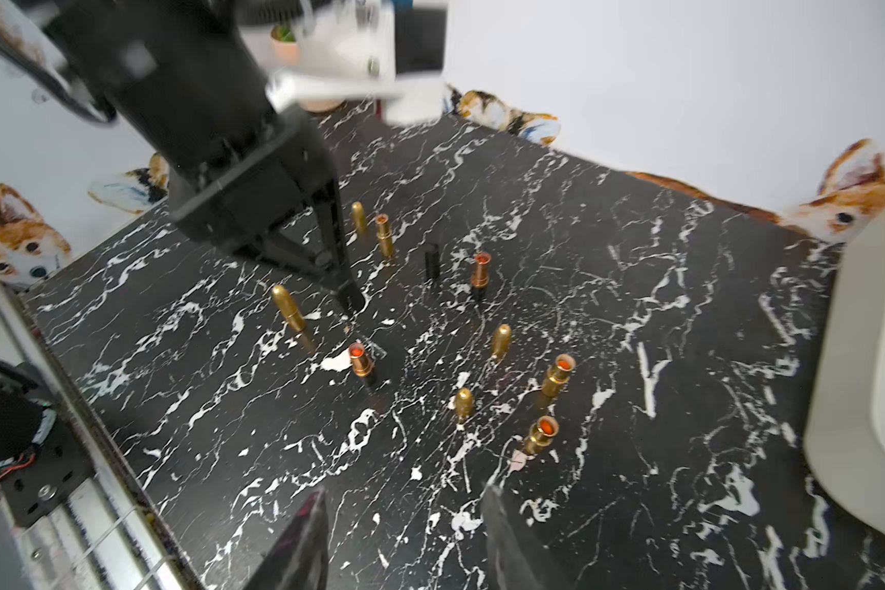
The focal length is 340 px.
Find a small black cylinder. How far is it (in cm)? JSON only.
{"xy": [430, 248], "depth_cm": 43.4}
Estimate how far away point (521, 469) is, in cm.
32.8
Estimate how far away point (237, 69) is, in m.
0.128
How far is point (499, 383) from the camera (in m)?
0.374
